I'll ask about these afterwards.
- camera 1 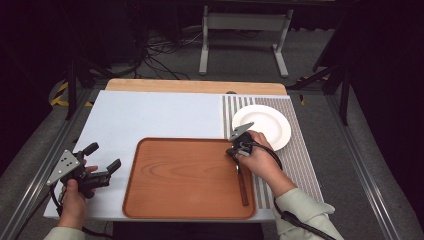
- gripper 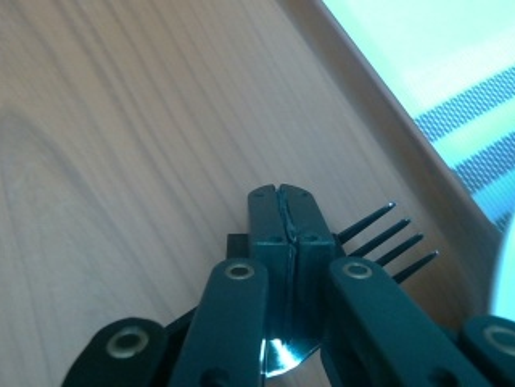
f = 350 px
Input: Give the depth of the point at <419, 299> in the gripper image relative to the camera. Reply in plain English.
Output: The depth is 116 millimetres.
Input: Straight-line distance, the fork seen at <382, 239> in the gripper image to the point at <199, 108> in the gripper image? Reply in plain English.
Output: Just about 79 millimetres.
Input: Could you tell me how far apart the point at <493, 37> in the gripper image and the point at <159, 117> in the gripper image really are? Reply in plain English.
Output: Somewhere around 144 millimetres.
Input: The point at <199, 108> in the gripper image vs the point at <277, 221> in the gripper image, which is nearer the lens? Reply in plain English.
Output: The nearer one is the point at <277, 221> in the gripper image.
